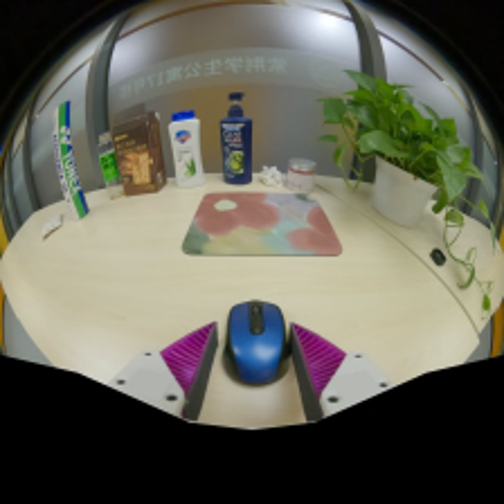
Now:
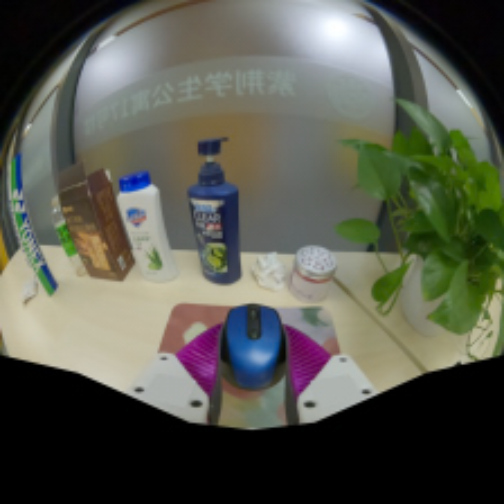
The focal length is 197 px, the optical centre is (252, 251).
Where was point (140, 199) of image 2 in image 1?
[187, 125]
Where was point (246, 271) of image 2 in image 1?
[255, 178]
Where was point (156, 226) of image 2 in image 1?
[196, 143]
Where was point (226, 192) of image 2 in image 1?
[245, 119]
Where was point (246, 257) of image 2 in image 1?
[254, 175]
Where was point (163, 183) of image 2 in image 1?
hidden
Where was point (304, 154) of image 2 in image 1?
[294, 110]
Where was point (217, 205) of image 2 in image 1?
[239, 126]
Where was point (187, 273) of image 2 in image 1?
[212, 182]
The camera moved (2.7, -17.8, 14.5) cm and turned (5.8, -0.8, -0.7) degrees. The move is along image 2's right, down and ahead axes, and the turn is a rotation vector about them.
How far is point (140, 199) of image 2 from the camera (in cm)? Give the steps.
Same point in image 1: (187, 125)
Lens distortion: too large to triangulate
Depth: about 25.3 cm
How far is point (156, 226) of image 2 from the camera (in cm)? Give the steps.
Same point in image 1: (196, 143)
Lens distortion: too large to triangulate
Depth: about 28.6 cm
